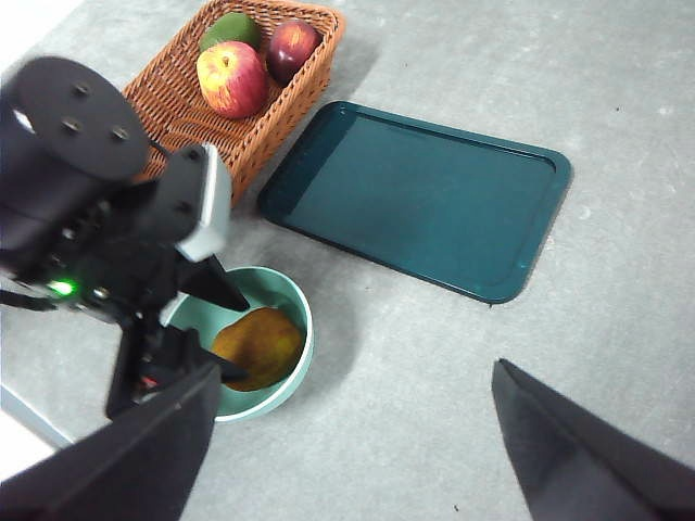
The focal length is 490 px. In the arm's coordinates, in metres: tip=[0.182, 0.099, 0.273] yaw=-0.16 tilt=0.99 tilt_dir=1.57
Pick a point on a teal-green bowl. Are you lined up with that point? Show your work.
Teal-green bowl: pixel (266, 288)
Going straight down, the gripper lands at: (444, 512)
Gap right in the image ≈ -0.123 m
Gap up in the image ≈ 0.157 m
Image right, in the arm's axes = (cos(yaw), sin(yaw)) = (cos(-0.16), sin(-0.16)) = (0.987, -0.159)
Image up, in the arm's axes = (-sin(yaw), cos(yaw)) = (0.159, 0.987)
Move = gap right × image right + gap up × image up = -0.123 × (0.987, -0.159) + 0.157 × (0.159, 0.987) = (-0.096, 0.175) m
New position = tip + move = (0.182, 0.099) + (-0.096, 0.175) = (0.086, 0.274) m
Length of the move = √((-0.096)² + 0.175²) = 0.200 m
Lined up (within 0.02 m)? 0.200 ≥ 0.02, so no
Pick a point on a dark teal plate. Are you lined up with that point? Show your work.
Dark teal plate: pixel (450, 206)
Going straight down, the gripper lands at: (444, 512)
Gap right in the image ≈ 0.031 m
Gap up in the image ≈ 0.244 m
Image right, in the arm's axes = (cos(yaw), sin(yaw)) = (cos(-0.16), sin(-0.16)) = (0.987, -0.159)
Image up, in the arm's axes = (-sin(yaw), cos(yaw)) = (0.159, 0.987)
Move = gap right × image right + gap up × image up = 0.031 × (0.987, -0.159) + 0.244 × (0.159, 0.987) = (0.069, 0.236) m
New position = tip + move = (0.182, 0.099) + (0.069, 0.236) = (0.251, 0.335) m
Length of the move = √(0.069² + 0.236²) = 0.246 m
Lined up (within 0.02 m)? 0.246 ≥ 0.02, so no
